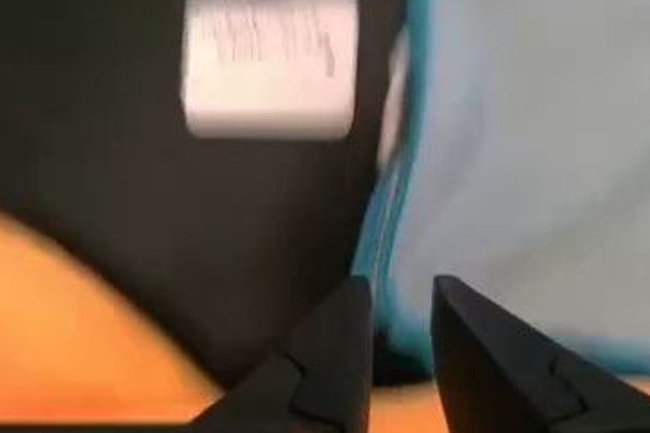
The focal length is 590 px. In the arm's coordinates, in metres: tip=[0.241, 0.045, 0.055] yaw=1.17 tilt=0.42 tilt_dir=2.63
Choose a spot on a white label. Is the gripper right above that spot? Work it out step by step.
White label: pixel (269, 27)
Going straight down, the gripper lands at: (375, 284)
Error right in the picture ≈ -0.031 m
Error up in the picture ≈ 0.074 m
Picture right, in the arm's axes = (cos(yaw), sin(yaw)) = (cos(1.17), sin(1.17)) = (0.390, 0.921)
Picture up, in the arm's axes = (-sin(yaw), cos(yaw)) = (-0.921, 0.390)
Move = error right × picture right + error up × picture up = -0.031 × (0.390, 0.921) + 0.074 × (-0.921, 0.390) = (-0.080, 0.000) m
Target = tip + move = (0.241, 0.045) + (-0.080, 0.000) = (0.161, 0.045) m
Distance to move = √((-0.080)² + 0.000²) = 0.080 m
Lined up (within 0.02 m)? 0.080 ≥ 0.02, so no
